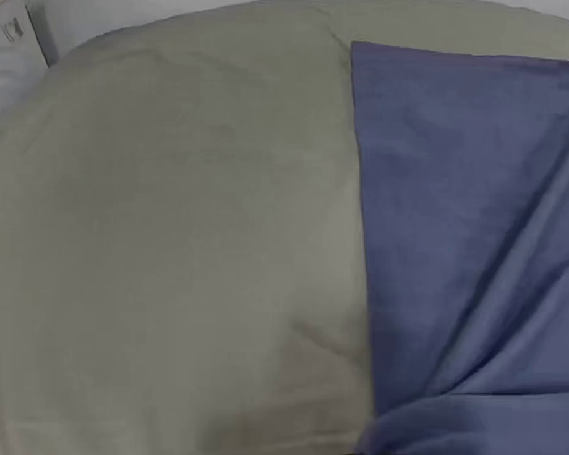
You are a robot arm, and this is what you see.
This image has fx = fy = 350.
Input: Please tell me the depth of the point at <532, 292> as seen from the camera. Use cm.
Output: around 15.3 centimetres
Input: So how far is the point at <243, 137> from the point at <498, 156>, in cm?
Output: around 19.0 centimetres
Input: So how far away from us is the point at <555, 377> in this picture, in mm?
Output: around 127 millimetres
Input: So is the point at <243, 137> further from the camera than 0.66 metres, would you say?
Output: no
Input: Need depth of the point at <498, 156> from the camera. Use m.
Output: around 0.217 metres
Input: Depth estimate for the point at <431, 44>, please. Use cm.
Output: around 40.3 centimetres
